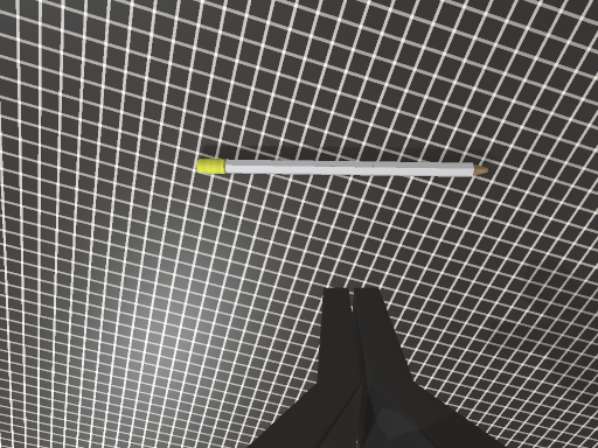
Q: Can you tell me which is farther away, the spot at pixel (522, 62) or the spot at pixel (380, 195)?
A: the spot at pixel (380, 195)
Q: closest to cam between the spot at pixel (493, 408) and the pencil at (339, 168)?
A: the pencil at (339, 168)
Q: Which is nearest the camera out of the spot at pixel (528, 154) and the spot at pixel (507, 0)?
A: the spot at pixel (507, 0)
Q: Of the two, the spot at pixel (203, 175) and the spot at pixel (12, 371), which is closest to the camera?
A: the spot at pixel (203, 175)
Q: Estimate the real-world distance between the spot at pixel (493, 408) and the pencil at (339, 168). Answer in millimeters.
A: about 214 mm
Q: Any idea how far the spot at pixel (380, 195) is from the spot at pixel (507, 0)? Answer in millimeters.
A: about 103 mm
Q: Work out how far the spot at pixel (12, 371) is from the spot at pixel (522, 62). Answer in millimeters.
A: about 369 mm
